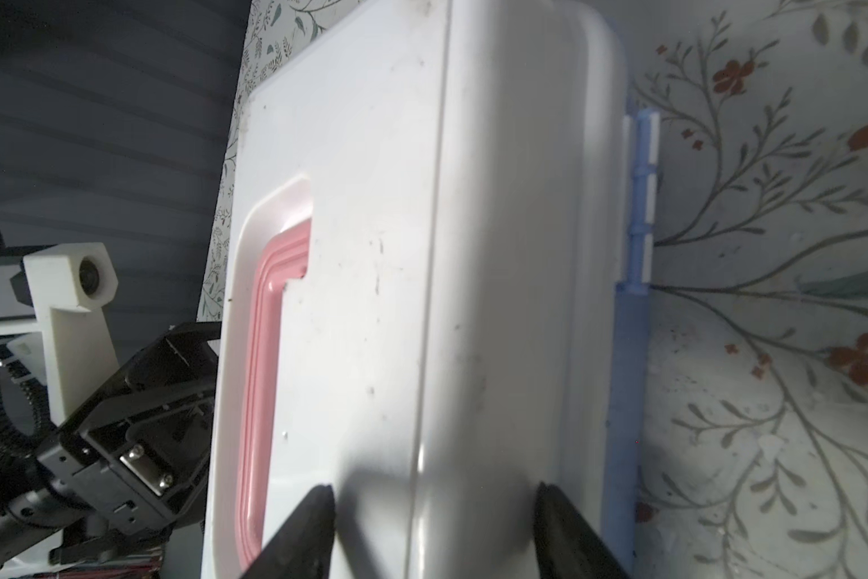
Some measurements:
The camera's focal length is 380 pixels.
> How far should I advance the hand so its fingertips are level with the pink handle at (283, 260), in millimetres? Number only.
65
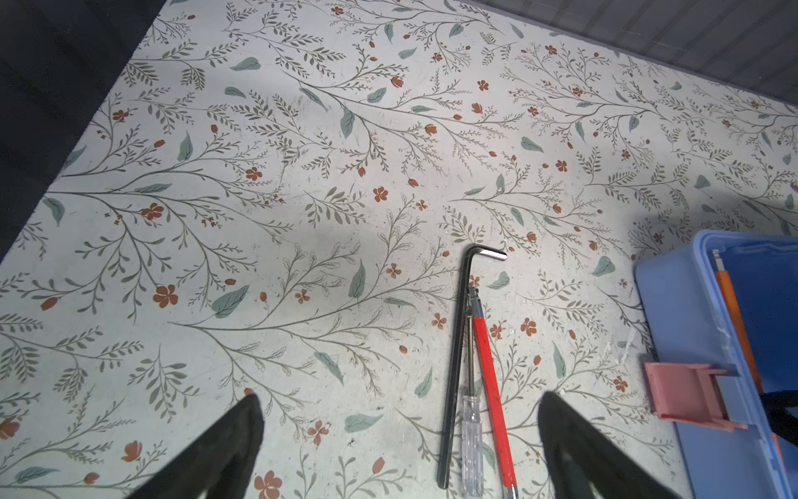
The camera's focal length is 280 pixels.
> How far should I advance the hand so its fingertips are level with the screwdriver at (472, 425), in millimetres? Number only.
91
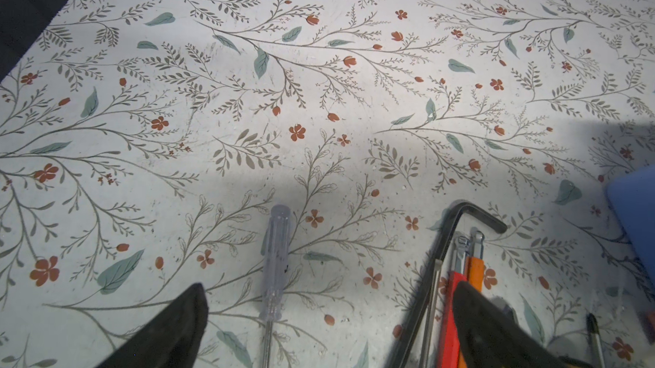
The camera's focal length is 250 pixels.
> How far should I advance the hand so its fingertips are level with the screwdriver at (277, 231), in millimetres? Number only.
83
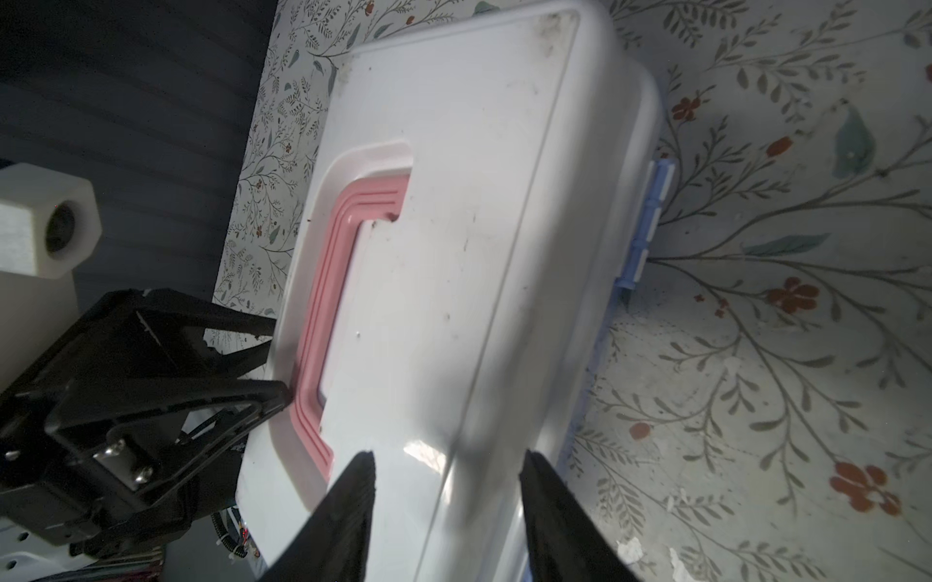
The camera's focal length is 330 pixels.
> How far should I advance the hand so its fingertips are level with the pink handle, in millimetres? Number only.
86
